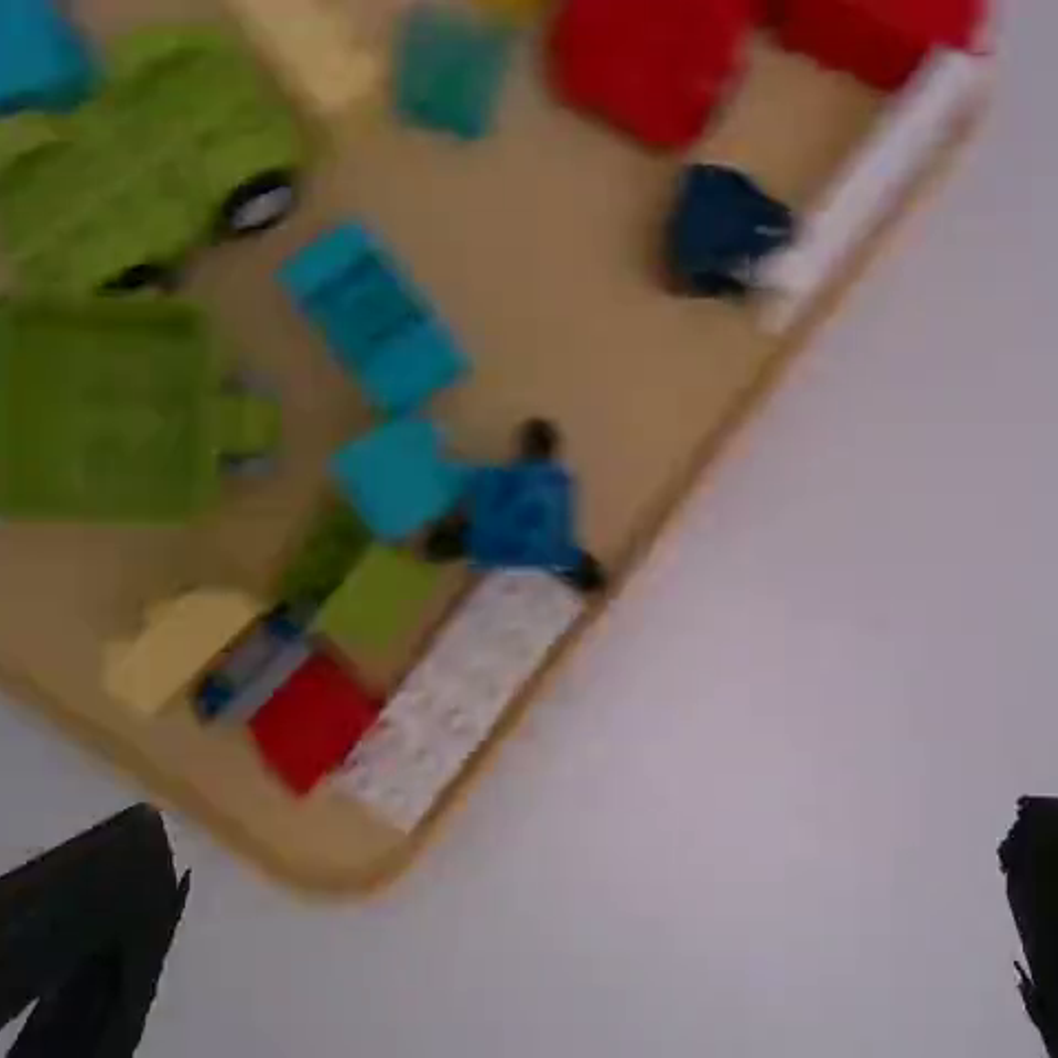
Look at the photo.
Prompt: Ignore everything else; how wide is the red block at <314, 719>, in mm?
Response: Edge to edge, the red block at <314, 719> spans 38 millimetres.

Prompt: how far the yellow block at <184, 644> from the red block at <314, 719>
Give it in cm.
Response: The actual distance between the yellow block at <184, 644> and the red block at <314, 719> is close to 4.5 centimetres.

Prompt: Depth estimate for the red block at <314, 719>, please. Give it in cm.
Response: The red block at <314, 719> sits 26.9 centimetres from the camera.

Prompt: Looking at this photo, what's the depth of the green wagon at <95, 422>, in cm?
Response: The green wagon at <95, 422> sits 24.8 centimetres from the camera.

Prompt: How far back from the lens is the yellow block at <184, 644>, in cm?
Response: The range from the camera to the yellow block at <184, 644> is 25.7 centimetres.

